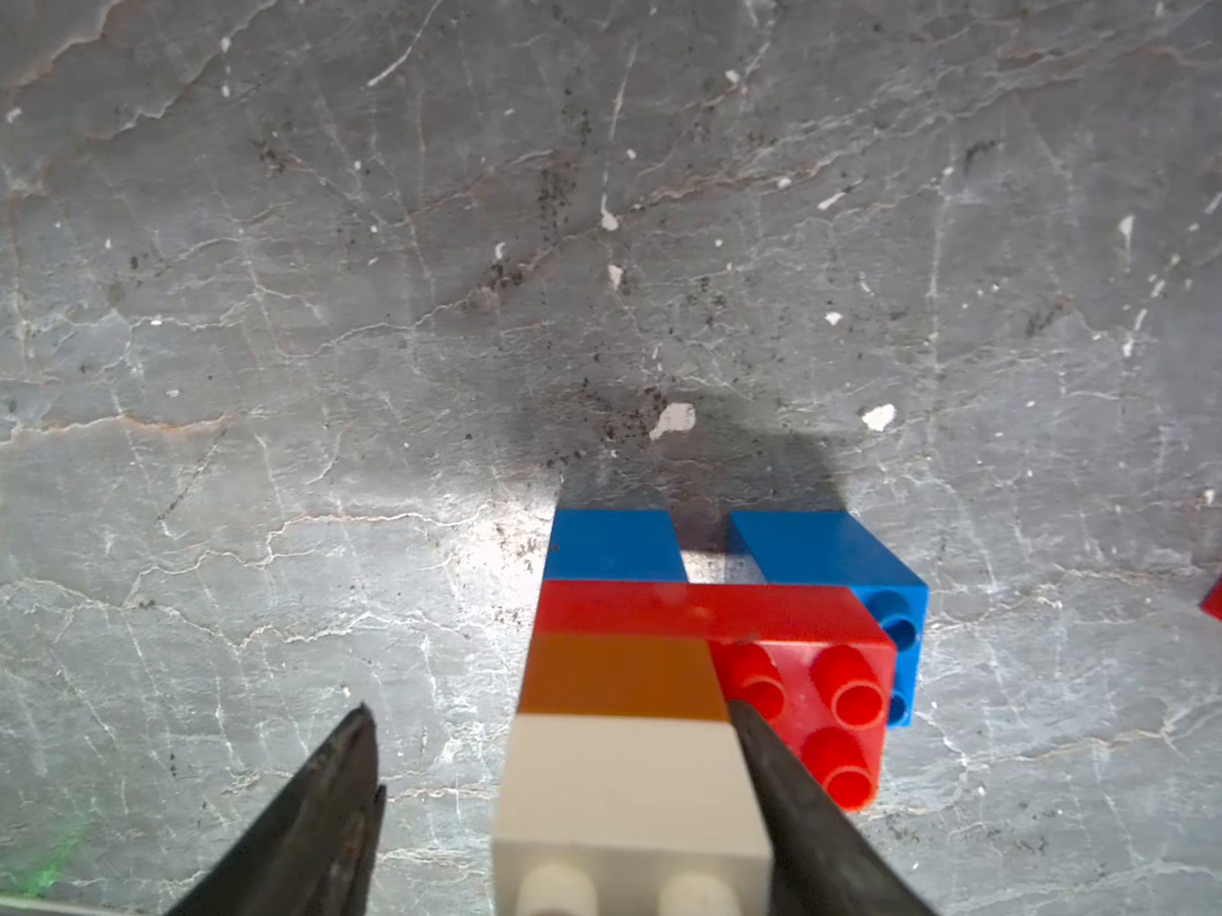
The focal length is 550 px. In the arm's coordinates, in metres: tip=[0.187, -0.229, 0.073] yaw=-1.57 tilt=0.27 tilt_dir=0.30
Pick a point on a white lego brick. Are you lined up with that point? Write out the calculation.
White lego brick: at (626, 797)
Going straight down, the gripper lands at: (564, 573)
Offset right in the picture ≈ 0.011 m
Offset up in the picture ≈ 0.019 m (measured parallel to the ground, though from here the point appears below the landing spot)
Picture right, in the arm's axes = (cos(yaw), sin(yaw)) = (cos(-1.57), sin(-1.57)) = (0.001, -1.000)
Picture up, in the arm's axes = (-sin(yaw), cos(yaw)) = (1.000, 0.001)
Move = offset right × picture right + offset up × picture up = 0.011 × (0.001, -1.000) + 0.019 × (1.000, 0.001) = (0.019, -0.011) m
New position = tip + move = (0.187, -0.229) + (0.019, -0.011) = (0.206, -0.240) m
Length of the move = √(0.019² + (-0.011)²) = 0.022 m
Lined up (within 0.02 m)? 0.022 ≥ 0.02, so no
